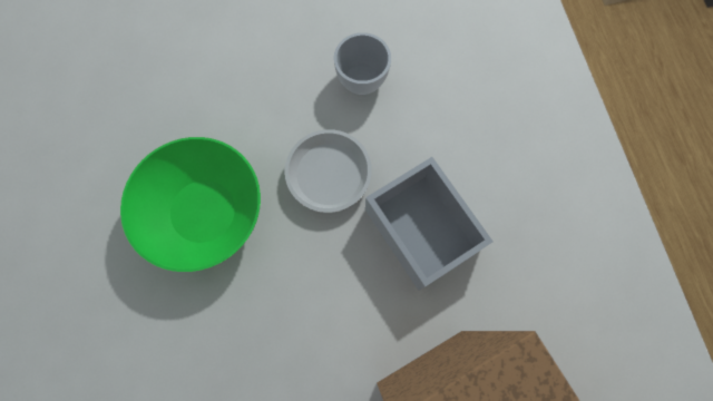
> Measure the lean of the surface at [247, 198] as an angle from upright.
46 degrees.
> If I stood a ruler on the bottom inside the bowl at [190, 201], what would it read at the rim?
1.2 inches.
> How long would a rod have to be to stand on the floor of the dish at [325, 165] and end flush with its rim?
0.4 inches.
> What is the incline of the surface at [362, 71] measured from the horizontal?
0 degrees.
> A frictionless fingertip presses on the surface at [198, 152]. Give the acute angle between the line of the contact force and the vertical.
52 degrees.
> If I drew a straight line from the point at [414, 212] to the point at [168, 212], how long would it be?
8.2 inches.
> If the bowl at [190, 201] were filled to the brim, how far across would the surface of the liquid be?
4.2 inches.
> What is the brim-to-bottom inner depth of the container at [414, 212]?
1.4 inches.
